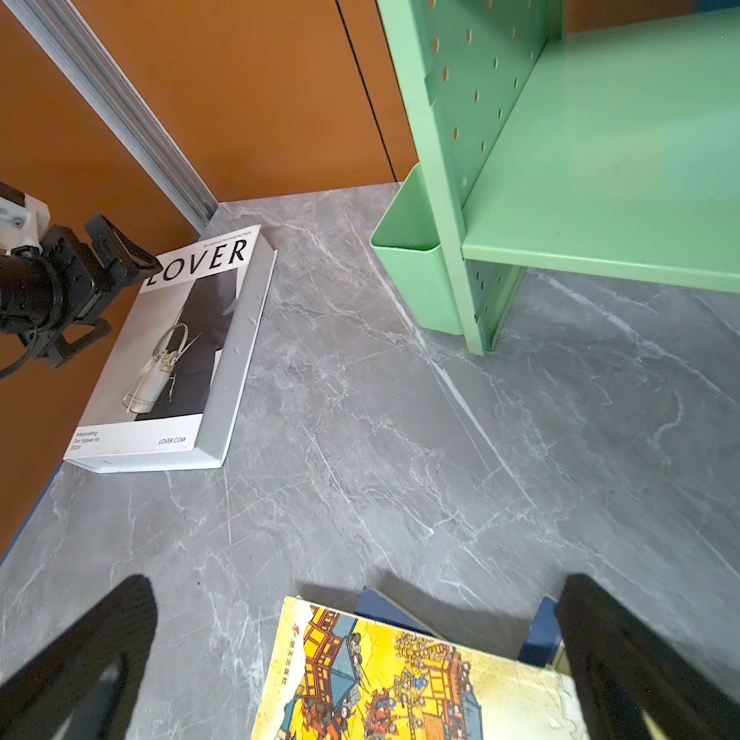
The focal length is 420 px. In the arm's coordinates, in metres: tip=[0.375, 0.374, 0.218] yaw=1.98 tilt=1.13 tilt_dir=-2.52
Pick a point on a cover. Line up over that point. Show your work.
Cover: pixel (362, 679)
Going straight down, the gripper lands at: (485, 643)
Error right in the image ≈ -0.071 m
Error up in the image ≈ -0.015 m
Image right, in the arm's axes = (cos(yaw), sin(yaw)) = (cos(1.98), sin(1.98)) = (-0.398, 0.917)
Image up, in the arm's axes = (-sin(yaw), cos(yaw)) = (-0.917, -0.398)
Move = error right × image right + error up × image up = -0.071 × (-0.398, 0.917) + (-0.015) × (-0.917, -0.398) = (0.042, -0.059) m
Target = tip + move = (0.375, 0.374) + (0.042, -0.059) = (0.417, 0.315) m
Length of the move = √(0.042² + (-0.059)²) = 0.072 m
Already lined up (within 0.02 m)? 0.072 ≥ 0.02, so no
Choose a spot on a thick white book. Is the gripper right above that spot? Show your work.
Thick white book: pixel (161, 412)
Going straight down, the gripper lands at: (485, 643)
Error right in the image ≈ -0.261 m
Error up in the image ≈ 0.177 m
Image right, in the arm's axes = (cos(yaw), sin(yaw)) = (cos(1.98), sin(1.98)) = (-0.398, 0.917)
Image up, in the arm's axes = (-sin(yaw), cos(yaw)) = (-0.917, -0.398)
Move = error right × image right + error up × image up = -0.261 × (-0.398, 0.917) + 0.177 × (-0.917, -0.398) = (-0.058, -0.310) m
Target = tip + move = (0.375, 0.374) + (-0.058, -0.310) = (0.317, 0.064) m
Length of the move = √((-0.058)² + (-0.310)²) = 0.315 m
Lined up (within 0.02 m)? 0.315 ≥ 0.02, so no
